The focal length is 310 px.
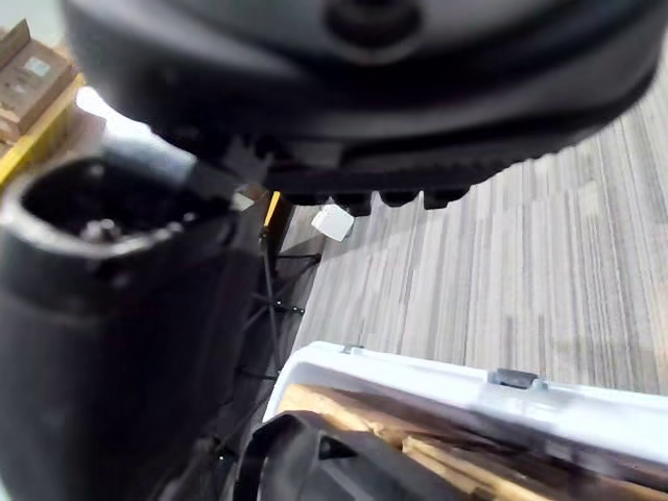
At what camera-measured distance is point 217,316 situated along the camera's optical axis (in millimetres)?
62

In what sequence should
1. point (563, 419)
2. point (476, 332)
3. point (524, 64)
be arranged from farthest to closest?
point (476, 332)
point (563, 419)
point (524, 64)

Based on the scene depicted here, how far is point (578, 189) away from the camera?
0.721 meters

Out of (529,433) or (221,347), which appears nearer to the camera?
(221,347)

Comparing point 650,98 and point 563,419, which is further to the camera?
point 650,98

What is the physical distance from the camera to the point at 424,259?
1025mm

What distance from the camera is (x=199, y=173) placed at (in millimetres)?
56

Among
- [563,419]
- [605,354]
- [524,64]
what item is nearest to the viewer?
[524,64]

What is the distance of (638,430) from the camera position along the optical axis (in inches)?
5.16

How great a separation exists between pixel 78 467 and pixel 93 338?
21 millimetres

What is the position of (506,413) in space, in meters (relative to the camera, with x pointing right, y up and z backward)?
(0.090, -0.084, -0.171)

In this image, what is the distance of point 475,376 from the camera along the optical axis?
0.202 m

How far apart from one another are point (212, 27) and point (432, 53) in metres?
0.029

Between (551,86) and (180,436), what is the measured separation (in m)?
0.088

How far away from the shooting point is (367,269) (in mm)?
1239

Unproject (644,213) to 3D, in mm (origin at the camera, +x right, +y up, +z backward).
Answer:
(592, 86, -609)

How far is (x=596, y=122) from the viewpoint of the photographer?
0.176ft

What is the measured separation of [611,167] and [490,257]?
0.316 meters

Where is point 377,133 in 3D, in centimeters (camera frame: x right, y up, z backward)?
(0.6, 2.0, -5.1)

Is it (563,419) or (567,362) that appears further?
(567,362)

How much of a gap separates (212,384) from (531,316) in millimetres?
792

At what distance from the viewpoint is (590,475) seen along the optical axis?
147 millimetres

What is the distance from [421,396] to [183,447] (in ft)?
0.612
